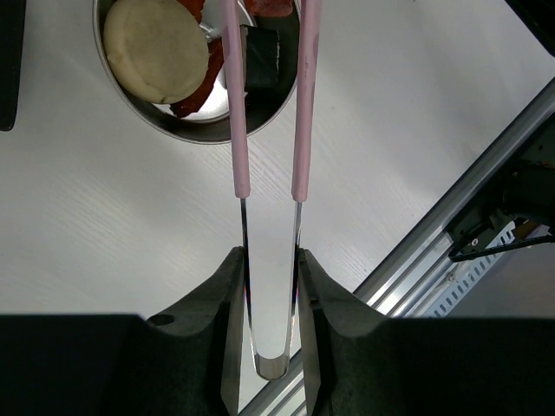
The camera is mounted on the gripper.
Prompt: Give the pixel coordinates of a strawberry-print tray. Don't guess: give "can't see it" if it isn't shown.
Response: can't see it

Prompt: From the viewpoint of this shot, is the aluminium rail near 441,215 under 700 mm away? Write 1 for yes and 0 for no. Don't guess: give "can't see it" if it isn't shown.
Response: 1

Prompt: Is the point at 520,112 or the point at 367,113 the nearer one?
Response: The point at 367,113

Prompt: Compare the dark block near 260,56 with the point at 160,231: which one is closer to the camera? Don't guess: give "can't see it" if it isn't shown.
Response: The dark block near 260,56

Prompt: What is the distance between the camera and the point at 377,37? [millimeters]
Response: 288 mm

